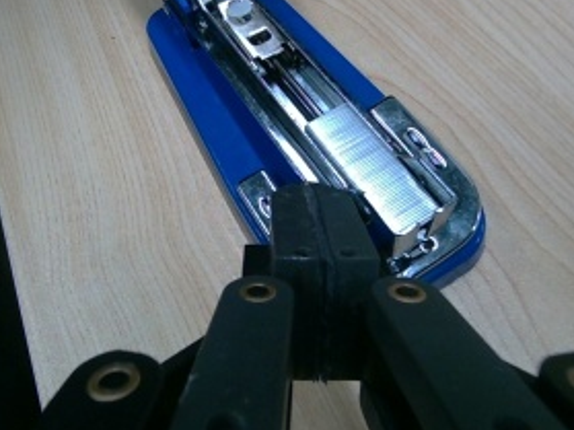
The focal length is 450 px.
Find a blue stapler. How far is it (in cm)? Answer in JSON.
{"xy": [295, 122], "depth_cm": 11.5}
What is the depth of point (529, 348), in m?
0.111
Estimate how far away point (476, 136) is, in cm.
13.9
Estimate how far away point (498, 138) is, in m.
0.138
